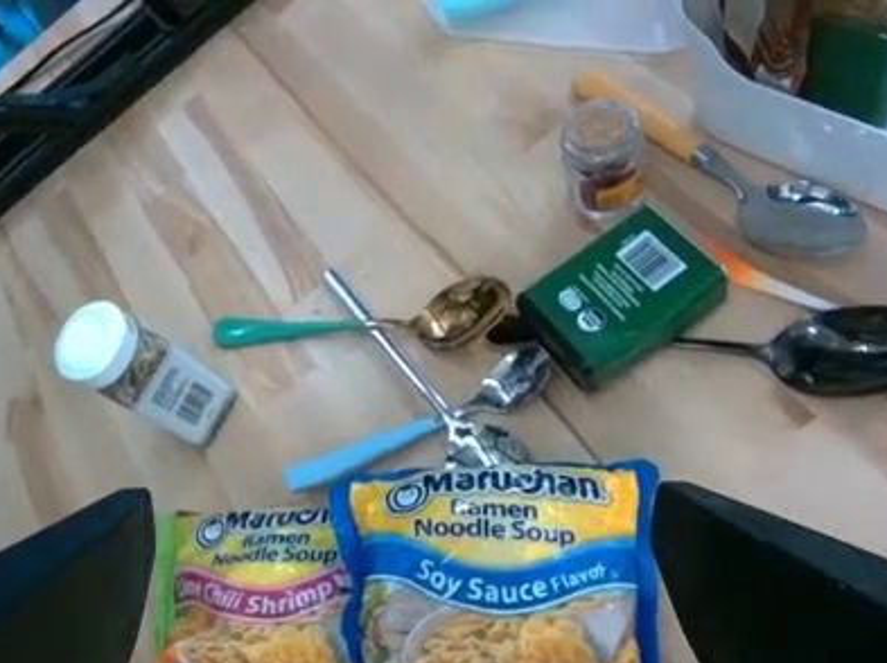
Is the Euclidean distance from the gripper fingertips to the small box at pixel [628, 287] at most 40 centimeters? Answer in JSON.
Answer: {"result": true}
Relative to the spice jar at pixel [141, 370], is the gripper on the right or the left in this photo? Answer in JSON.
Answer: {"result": "right"}
